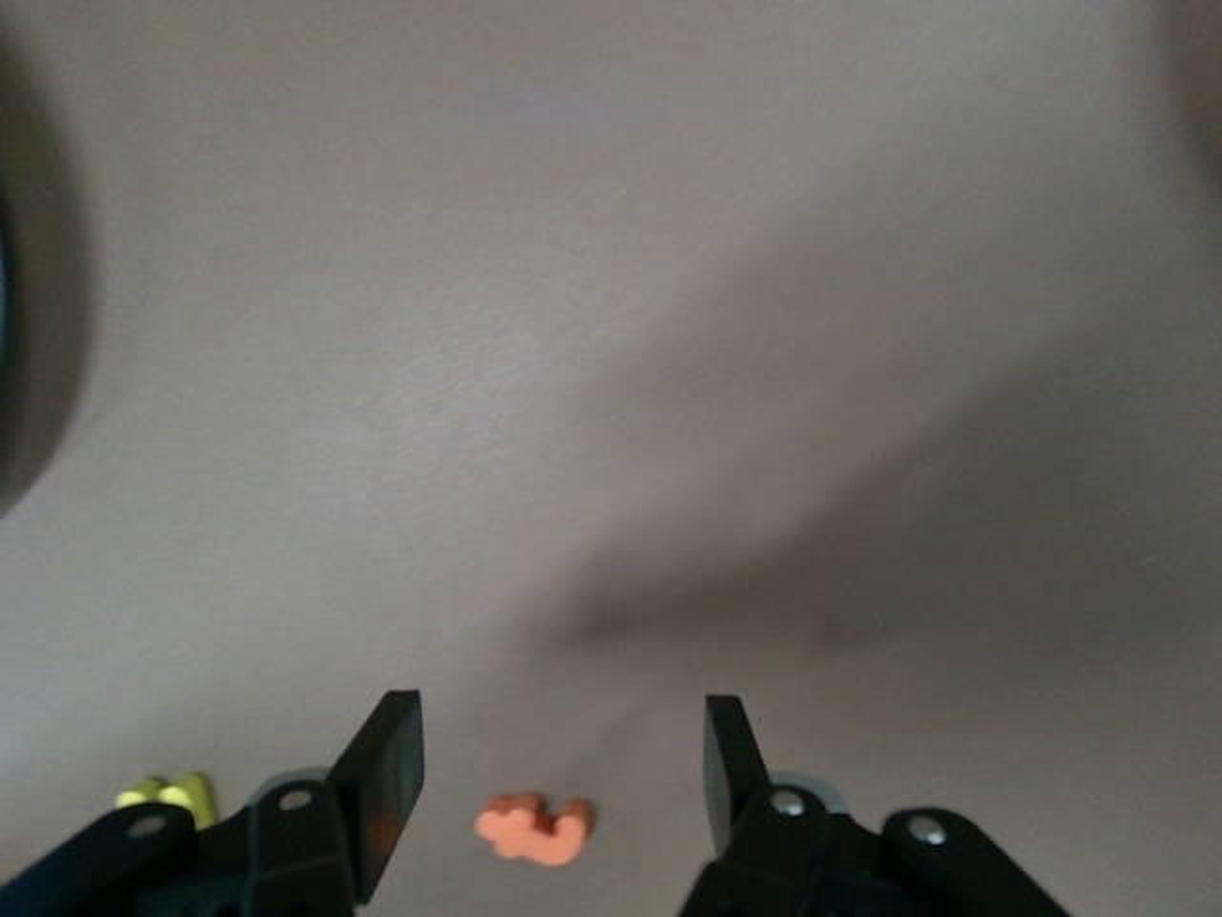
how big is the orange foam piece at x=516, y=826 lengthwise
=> Around 0.032 m
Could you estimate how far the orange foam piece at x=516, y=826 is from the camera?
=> Around 0.211 m
